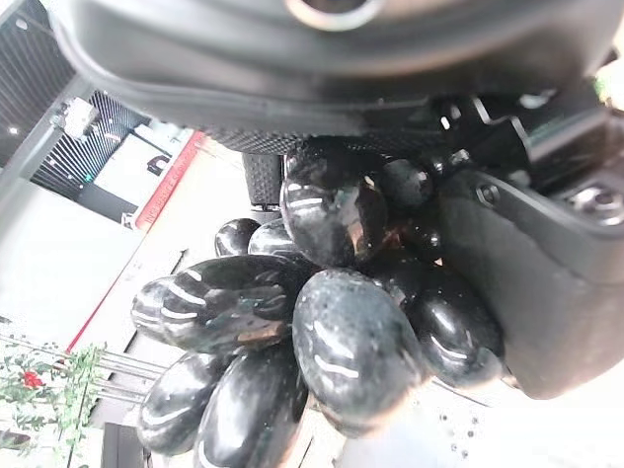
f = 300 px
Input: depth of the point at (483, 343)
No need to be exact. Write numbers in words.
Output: Three inches.
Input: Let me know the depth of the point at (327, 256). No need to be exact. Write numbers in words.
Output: Three inches.
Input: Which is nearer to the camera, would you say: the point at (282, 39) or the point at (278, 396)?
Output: The point at (282, 39).
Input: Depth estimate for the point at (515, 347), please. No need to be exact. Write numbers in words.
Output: Three inches.
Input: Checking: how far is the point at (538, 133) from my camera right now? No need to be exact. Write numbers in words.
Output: Two inches.
